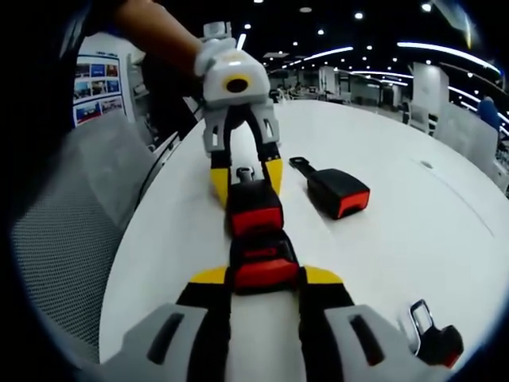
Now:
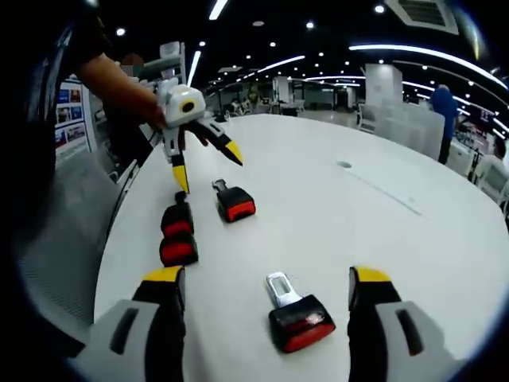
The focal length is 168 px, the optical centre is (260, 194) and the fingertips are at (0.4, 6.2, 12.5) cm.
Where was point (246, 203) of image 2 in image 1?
[362, 194]
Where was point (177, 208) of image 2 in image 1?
[252, 189]
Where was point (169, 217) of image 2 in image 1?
[242, 199]
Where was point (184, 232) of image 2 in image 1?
[273, 223]
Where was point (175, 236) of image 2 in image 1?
[257, 227]
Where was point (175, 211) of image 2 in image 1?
[253, 192]
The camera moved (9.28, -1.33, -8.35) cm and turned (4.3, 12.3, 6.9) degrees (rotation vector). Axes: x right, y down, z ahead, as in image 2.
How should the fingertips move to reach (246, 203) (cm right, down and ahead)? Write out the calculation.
Same point in image 1: (362, 194)
Lens distortion: too large to triangulate
Depth ≈ 25.4 cm
Right of the camera = (x - centre x) · depth / focal length = (246 - 260) · 25.4 / 168 = -2.1 cm
Down from the camera = (y - centre y) · depth / focal length = (203 - 194) · 25.4 / 168 = 1.4 cm
From the fingertips = (right, down, depth) - fingertips = (-2.1, 1.4, 25.4) - (0.4, 6.2, 12.5) = (-2.5, -4.8, 12.9) cm
Between the fingers? no
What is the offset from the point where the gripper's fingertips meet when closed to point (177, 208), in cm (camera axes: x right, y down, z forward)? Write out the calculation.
Same point in image 1: (252, 189)
Lens distortion: too large to triangulate
Depth ≈ 24.9 cm
Right of the camera ≈ -13.4 cm
Down from the camera ≈ 2.4 cm
From the fingertips = (right, down, depth) - fingertips = (-13.4, 2.4, 24.9) - (0.4, 6.2, 12.5) = (-13.8, -3.8, 12.4) cm
Between the fingers? no
